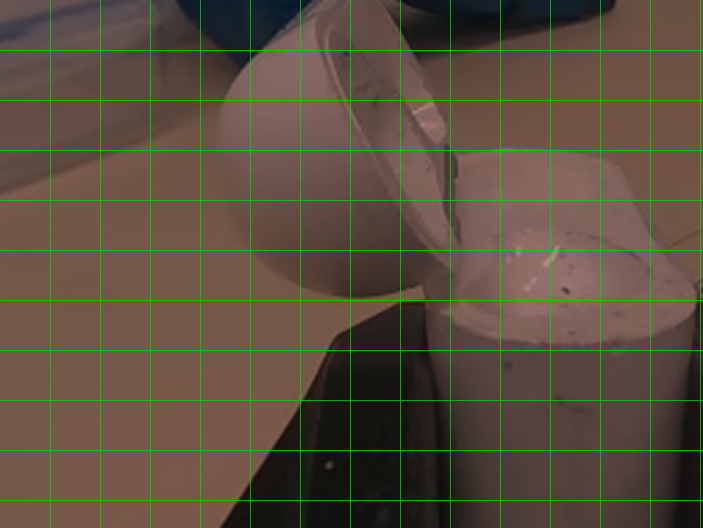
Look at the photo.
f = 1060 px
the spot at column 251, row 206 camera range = 7.8 cm
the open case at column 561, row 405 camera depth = 7.3 cm
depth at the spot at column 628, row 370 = 7.2 cm
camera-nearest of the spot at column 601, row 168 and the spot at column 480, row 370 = the spot at column 480, row 370
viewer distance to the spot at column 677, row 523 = 7.9 cm
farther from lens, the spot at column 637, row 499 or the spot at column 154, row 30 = the spot at column 154, row 30
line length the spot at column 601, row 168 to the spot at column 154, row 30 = 46.8 cm
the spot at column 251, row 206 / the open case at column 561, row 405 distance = 2.7 cm
